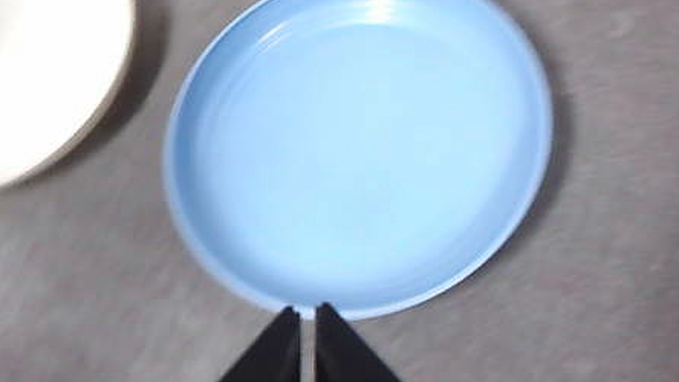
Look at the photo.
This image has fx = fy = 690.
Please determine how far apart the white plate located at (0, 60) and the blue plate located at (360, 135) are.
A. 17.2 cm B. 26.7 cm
B
